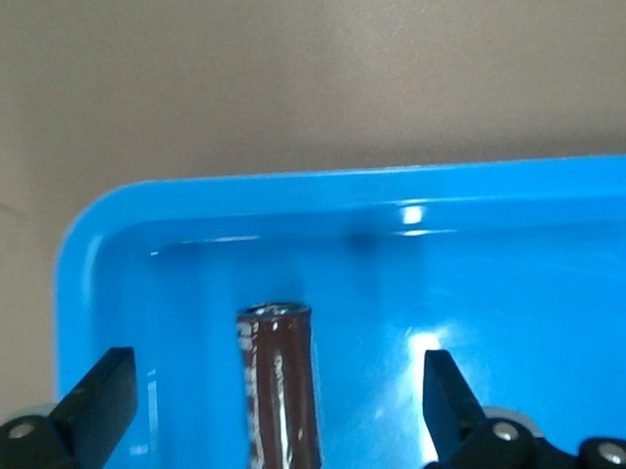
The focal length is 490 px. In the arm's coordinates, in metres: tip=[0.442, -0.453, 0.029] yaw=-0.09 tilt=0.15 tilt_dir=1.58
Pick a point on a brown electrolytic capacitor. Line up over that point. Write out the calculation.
Brown electrolytic capacitor: at (277, 391)
Where the gripper would land: (282, 364)
Offset right in the image ≈ -0.001 m
Offset up in the image ≈ -0.010 m
Image right, in the arm's axes = (cos(yaw), sin(yaw)) = (cos(-0.09), sin(-0.09)) = (0.996, -0.090)
Image up, in the arm's axes = (-sin(yaw), cos(yaw)) = (0.090, 0.996)
Move = offset right × image right + offset up × image up = -0.001 × (0.996, -0.090) + (-0.010) × (0.090, 0.996) = (-0.002, -0.010) m
New position = tip + move = (0.442, -0.453) + (-0.002, -0.010) = (0.440, -0.463) m
Length of the move = √((-0.002)² + (-0.010)²) = 0.010 m
Lined up to begin with (within 0.02 m)? 0.010 < 0.02, so yes
